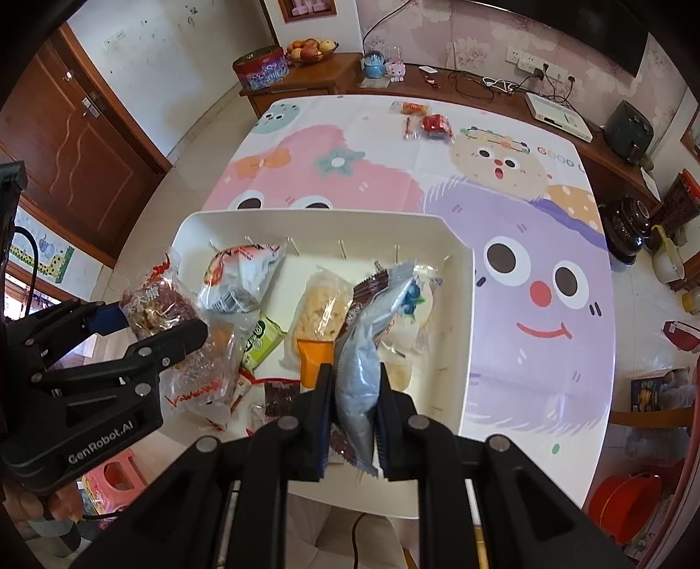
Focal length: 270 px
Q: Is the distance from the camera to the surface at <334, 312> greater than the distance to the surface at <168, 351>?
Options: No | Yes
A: Yes
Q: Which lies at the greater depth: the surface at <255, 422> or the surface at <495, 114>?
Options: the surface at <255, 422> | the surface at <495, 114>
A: the surface at <495, 114>
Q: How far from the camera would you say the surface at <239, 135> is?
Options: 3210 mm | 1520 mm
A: 1520 mm
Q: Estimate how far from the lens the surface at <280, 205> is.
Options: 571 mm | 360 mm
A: 360 mm
